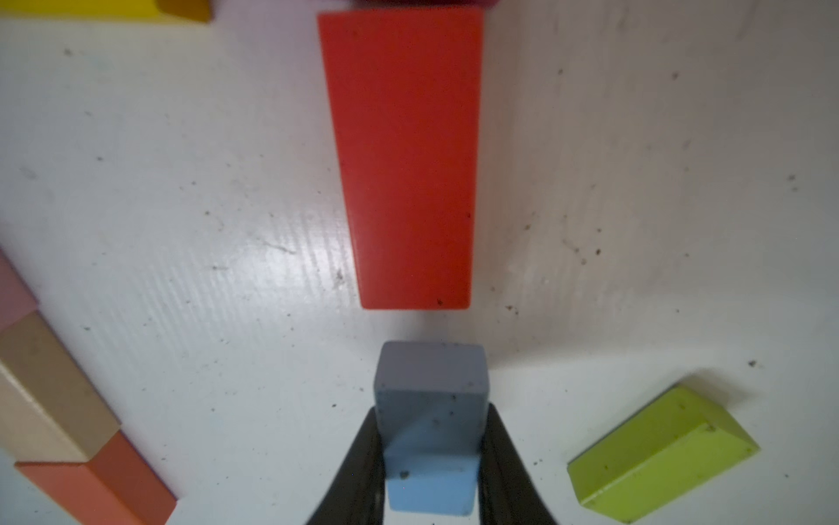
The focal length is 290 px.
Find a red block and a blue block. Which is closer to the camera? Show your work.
Red block: pixel (400, 57), depth ≈ 5.8 cm
Blue block: pixel (432, 378), depth ≈ 8.2 cm
Comparison: 5.8 < 8.2
Closer: red block
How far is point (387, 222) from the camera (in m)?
0.071
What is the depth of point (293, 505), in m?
0.149
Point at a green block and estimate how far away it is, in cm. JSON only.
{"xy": [683, 440], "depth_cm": 10.4}
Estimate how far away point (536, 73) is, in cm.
7.1
